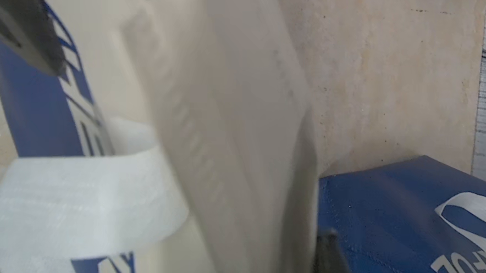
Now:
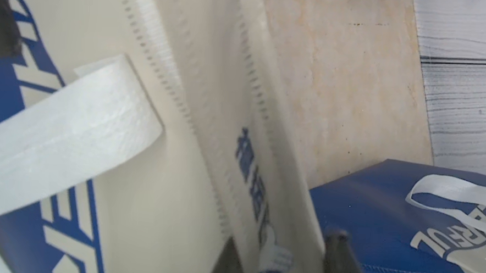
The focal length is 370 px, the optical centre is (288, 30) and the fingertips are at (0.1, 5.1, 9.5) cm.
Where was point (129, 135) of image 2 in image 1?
[154, 222]
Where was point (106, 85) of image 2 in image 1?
[140, 170]
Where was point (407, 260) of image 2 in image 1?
out of view
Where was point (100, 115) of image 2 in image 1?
[128, 198]
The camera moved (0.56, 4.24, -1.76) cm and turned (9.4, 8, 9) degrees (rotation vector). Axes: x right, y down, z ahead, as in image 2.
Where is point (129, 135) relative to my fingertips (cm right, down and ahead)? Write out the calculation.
In image 1: (154, 222)
Lens distortion: small
Corrected for the turn = (154, 222) rotated by (-9.4, -8, -9) degrees = (116, 350)
Disparity in y = 350 − 135 = 215 px
Pixels from centre = 350 − 30 = 320 px
Depth = (focal length × move down − pixels from centre × move ahead) / disparity = (370 × 4.24 − 320 × (-1.76)) / 215 = (1568.8 − (-563.2)) / 215 = 2132 / 215 = 9.9 cm
Right of the camera ≈ -4.3 cm
Down from the camera ≈ 2.6 cm
From the fingertips = (right, down, depth) − fingertips = (-4.3, 2.6, 9.9) − (0.1, 5.1, 9.5) = (-4.4, -2.5, 0.4) cm
Between the fingers? no
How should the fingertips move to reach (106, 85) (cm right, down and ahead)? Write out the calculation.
In image 1: (140, 170)
Lens distortion: small
Corrected for the turn = (140, 170) rotated by (-9.4, -8, -9) degrees = (93, 288)
Disparity in y = 288 − 85 = 203 px
Pixels from centre = 288 − 30 = 258 px
Depth = (focal length × move down − pixels from centre × move ahead) / disparity = (370 × 4.24 − 258 × (-1.76)) / 203 = (1568.8 − (-454.08)) / 203 = 2022.88 / 203 = 10.0 cm
Right of the camera = (x − centre x) × depth / focal length = (106 − 288) × 10.0 / 370 = -4.9 cm
Down from the camera = (y − centre y) × depth / focal length = (85 − 30) × 10.0 / 370 = 1.5 cm
From the fingertips = (right, down, depth) − fingertips = (-4.9, 1.5, 10.0) − (0.1, 5.1, 9.5) = (-5.0, -3.6, 0.5) cm
Between the fingers? no
